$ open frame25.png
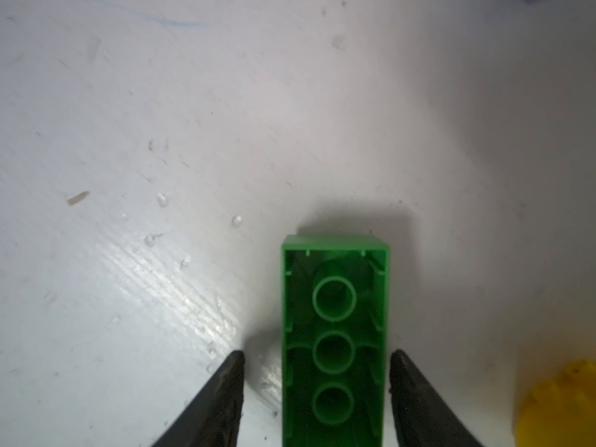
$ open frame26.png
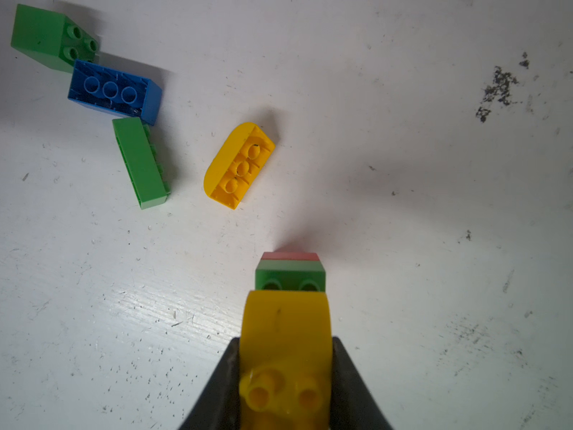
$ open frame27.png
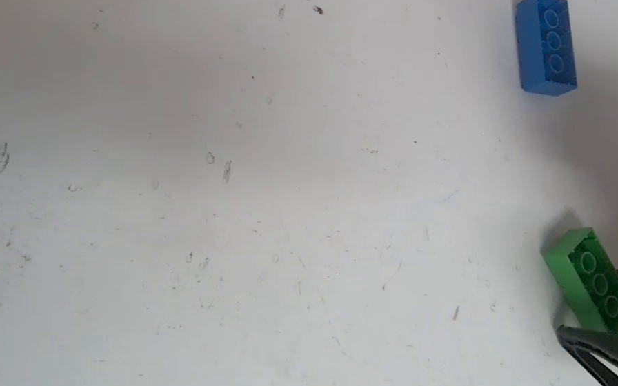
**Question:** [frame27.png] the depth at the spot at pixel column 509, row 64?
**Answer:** Maybe 32.3 cm.

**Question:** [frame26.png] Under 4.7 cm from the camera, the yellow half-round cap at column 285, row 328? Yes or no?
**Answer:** no

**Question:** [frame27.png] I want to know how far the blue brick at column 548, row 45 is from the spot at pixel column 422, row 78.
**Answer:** Just about 9.6 cm.

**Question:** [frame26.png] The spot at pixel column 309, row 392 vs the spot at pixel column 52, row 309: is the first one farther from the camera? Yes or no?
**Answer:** no

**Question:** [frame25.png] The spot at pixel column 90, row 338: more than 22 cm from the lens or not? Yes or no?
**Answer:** no

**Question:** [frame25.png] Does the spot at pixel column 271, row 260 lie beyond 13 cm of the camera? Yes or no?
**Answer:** no

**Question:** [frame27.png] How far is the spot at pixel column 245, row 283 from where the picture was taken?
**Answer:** Close to 24.4 cm.

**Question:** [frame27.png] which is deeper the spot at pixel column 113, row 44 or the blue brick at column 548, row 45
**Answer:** I think the blue brick at column 548, row 45.

